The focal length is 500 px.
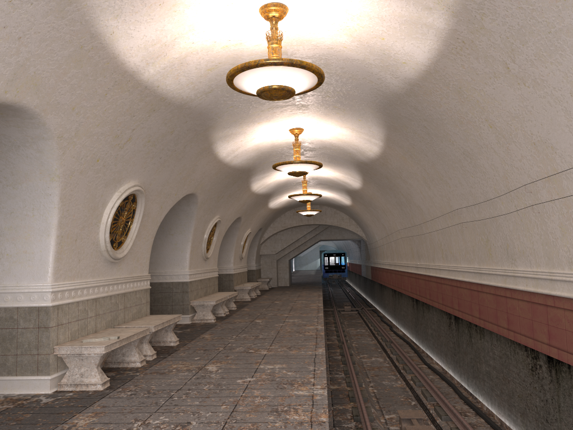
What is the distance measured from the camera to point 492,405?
25.2 feet

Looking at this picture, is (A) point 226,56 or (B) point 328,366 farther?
(B) point 328,366

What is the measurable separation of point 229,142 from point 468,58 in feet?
17.8

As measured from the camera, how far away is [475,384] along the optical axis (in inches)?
334

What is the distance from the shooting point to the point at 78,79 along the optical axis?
4789 millimetres

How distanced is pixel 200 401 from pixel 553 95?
439cm

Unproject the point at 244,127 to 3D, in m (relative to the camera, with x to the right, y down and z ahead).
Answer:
(-0.77, -1.59, 9.01)

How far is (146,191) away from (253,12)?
3.80 m

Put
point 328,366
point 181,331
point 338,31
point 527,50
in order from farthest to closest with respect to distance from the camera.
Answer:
1. point 328,366
2. point 181,331
3. point 338,31
4. point 527,50

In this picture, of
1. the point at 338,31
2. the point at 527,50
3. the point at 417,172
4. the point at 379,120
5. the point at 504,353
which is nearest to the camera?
the point at 527,50

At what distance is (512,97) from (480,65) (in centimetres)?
43

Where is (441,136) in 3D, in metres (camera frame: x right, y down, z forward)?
(2.17, -1.10, 6.94)

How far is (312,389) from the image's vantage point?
5459 millimetres

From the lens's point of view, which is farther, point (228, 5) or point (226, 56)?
point (226, 56)

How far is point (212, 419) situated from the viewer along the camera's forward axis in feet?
14.8

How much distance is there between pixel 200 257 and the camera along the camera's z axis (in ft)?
41.8

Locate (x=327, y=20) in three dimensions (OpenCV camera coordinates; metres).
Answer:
(0.43, -2.08, 5.32)

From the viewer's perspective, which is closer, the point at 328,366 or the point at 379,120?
the point at 379,120

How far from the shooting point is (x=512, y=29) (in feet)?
13.2

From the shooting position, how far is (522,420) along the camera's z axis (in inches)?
256

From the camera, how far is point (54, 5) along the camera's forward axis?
3.86 metres

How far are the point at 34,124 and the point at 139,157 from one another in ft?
7.50

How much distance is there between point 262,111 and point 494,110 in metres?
4.21
